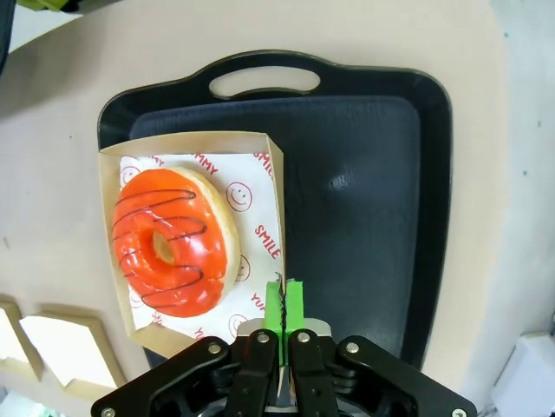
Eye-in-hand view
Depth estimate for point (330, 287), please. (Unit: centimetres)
Point (330, 287) sits about 28.1 cm away.
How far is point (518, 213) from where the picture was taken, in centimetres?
About 109.3 cm.
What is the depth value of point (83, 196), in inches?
11.0 in.
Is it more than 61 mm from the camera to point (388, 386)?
yep
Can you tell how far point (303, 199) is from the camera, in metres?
About 0.260 m from the camera.
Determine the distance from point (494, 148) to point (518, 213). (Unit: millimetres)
1205 mm
